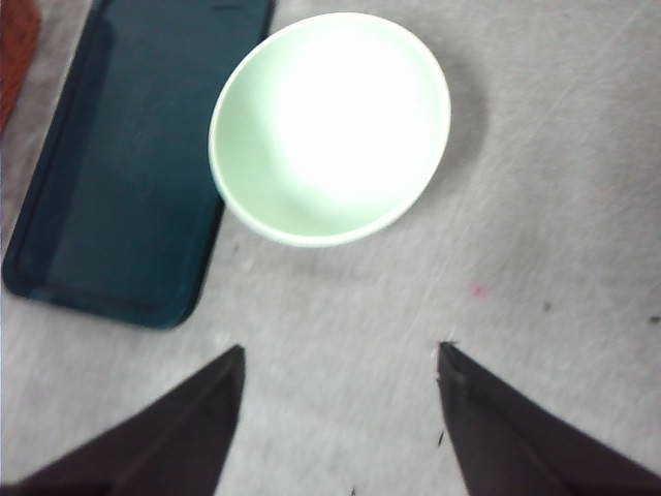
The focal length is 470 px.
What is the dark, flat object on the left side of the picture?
A dark tray
Does the tray near (129,155) fall at a range of less than 480 millimetres from the camera?
yep
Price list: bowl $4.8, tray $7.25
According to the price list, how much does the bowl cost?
The bowl costs $4.8.
Please estimate how far the green bowl near (331,125) lies from the tray near (129,155). Answer in mm.
154 millimetres
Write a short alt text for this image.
A robot gripper's view of a pale green bowl beside a dark tray on a worn grey surface.
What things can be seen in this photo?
A pale green bowl, a dark tray, part of a reddish-brown object and two black gripper fingers are on or above a grey, speckled surface.
Tell me which of pixel (28,35) and the green bowl near (331,125) sits nearer to the lens.
the green bowl near (331,125)
